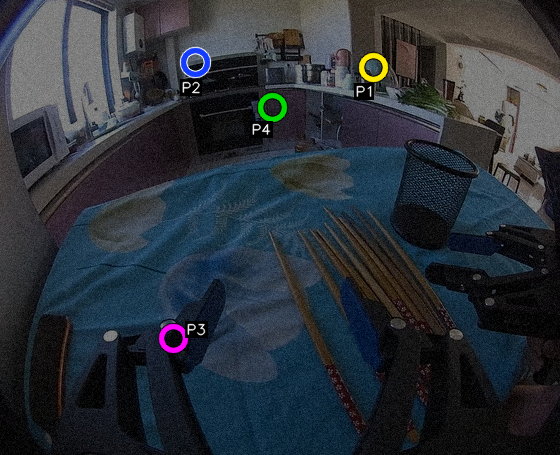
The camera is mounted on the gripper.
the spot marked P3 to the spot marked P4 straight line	244 centimetres
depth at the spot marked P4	210 centimetres
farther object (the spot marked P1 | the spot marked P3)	the spot marked P1
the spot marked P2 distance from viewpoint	189 centimetres
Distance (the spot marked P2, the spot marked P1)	202 centimetres
